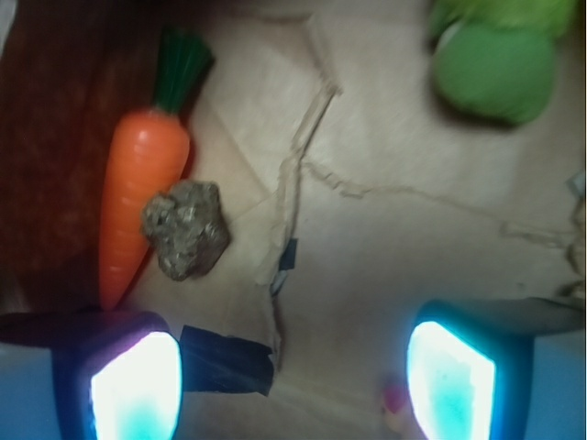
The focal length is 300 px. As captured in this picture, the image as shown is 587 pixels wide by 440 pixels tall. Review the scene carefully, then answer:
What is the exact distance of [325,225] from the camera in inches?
4.90

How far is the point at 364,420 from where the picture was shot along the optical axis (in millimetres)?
126

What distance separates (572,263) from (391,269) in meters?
0.065

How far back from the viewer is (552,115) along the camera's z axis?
0.316 ft

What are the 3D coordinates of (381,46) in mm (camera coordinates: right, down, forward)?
(39, -69, 113)

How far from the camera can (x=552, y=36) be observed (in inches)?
2.96

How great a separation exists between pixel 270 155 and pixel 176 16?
7.9 centimetres

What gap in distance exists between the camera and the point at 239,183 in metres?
0.132

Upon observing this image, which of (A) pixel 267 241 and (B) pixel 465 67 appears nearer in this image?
(B) pixel 465 67

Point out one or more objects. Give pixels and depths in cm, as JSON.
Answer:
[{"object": "rock", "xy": [186, 226], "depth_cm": 11.5}, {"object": "green plush toy", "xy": [494, 63], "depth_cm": 8.1}, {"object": "orange carrot", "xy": [136, 197], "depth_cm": 12.1}]

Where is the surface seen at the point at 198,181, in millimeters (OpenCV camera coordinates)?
(-36, -20, 137)

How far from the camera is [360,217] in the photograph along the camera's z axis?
12.0cm

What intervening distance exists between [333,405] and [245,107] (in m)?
0.136

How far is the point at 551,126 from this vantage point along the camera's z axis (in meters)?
0.097

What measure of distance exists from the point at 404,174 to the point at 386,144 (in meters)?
0.014

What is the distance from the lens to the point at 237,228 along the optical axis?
133 millimetres

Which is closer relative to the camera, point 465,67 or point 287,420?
point 465,67
